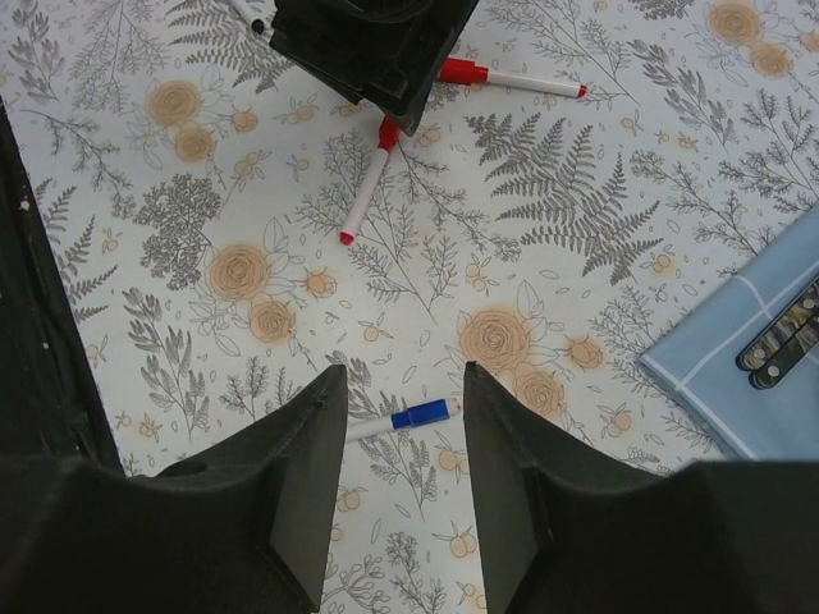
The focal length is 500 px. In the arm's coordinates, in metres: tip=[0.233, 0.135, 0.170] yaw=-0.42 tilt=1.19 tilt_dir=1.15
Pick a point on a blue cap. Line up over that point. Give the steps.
Blue cap: pixel (430, 412)
Where the gripper would land: (409, 425)
Error right in the picture ≈ 0.012 m
Error up in the picture ≈ 0.008 m
Picture right, in the arm's axes = (cos(yaw), sin(yaw)) = (cos(-0.42), sin(-0.42)) = (0.913, -0.408)
Picture up, in the arm's axes = (-sin(yaw), cos(yaw)) = (0.408, 0.913)
Move = error right * picture right + error up * picture up = 0.012 * (0.913, -0.408) + 0.008 * (0.408, 0.913) = (0.014, 0.002) m
Target = tip + move = (0.233, 0.135) + (0.014, 0.002) = (0.247, 0.137) m
Length of the move = sqrt(0.014^2 + 0.002^2) = 0.014 m
Already lined up (within 0.02 m)? 0.014 < 0.02, so yes
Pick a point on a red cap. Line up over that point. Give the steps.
Red cap: pixel (456, 70)
Where the gripper would land: (409, 425)
Error right in the picture ≈ 0.033 m
Error up in the picture ≈ 0.247 m
Picture right, in the arm's axes = (cos(yaw), sin(yaw)) = (cos(-0.42), sin(-0.42)) = (0.913, -0.408)
Picture up, in the arm's axes = (-sin(yaw), cos(yaw)) = (0.408, 0.913)
Move = error right * picture right + error up * picture up = 0.033 * (0.913, -0.408) + 0.247 * (0.408, 0.913) = (0.131, 0.212) m
Target = tip + move = (0.233, 0.135) + (0.131, 0.212) = (0.364, 0.347) m
Length of the move = sqrt(0.131^2 + 0.212^2) = 0.249 m
Already lined up (within 0.02 m)? 0.249 >= 0.02, so no
